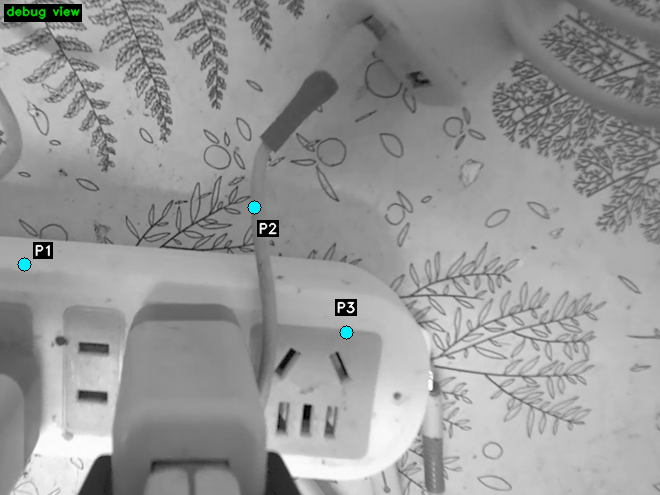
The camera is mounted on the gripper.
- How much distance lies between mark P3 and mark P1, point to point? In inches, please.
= 3.3
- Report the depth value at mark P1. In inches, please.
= 4.3
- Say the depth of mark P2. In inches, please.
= 5.1
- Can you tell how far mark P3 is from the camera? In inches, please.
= 5.1
